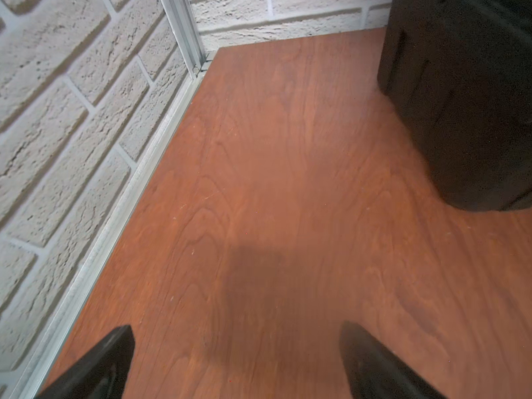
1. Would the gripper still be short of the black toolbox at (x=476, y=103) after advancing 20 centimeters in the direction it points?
No.
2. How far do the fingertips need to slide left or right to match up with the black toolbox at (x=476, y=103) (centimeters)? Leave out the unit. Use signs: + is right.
14.6
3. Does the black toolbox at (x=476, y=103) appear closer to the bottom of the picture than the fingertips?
No.
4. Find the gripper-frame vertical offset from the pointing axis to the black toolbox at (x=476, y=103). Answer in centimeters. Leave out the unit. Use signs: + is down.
-7.8
